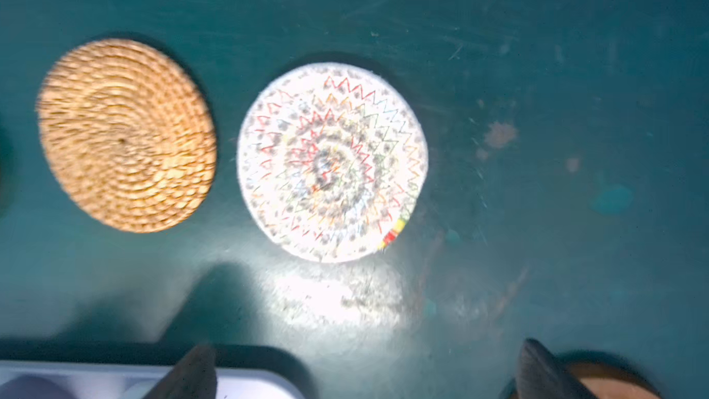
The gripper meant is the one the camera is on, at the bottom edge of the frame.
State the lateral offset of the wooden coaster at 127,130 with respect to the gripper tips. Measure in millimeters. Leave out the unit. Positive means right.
-133
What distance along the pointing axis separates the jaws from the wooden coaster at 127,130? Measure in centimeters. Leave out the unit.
13.1
